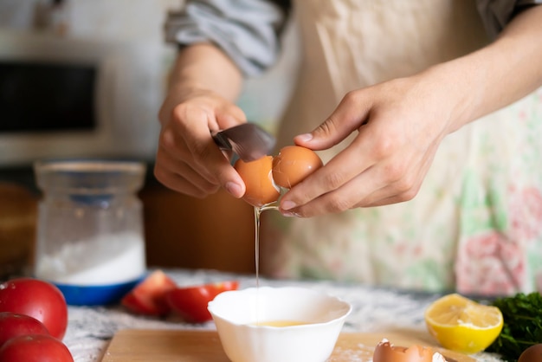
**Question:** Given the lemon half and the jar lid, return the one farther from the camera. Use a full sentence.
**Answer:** For the lemon half versus the jar lid, the deeper object is the jar lid.

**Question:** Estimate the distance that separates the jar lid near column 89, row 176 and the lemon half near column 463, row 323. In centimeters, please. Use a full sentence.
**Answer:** The segment joining the jar lid near column 89, row 176 and the lemon half near column 463, row 323 has a length of 42.2 cm.

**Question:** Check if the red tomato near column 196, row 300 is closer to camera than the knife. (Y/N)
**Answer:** N

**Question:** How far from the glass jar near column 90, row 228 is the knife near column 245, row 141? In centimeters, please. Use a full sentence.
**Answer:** A straight line from the knife near column 245, row 141 to the glass jar near column 90, row 228 would be 32.2 cm long.

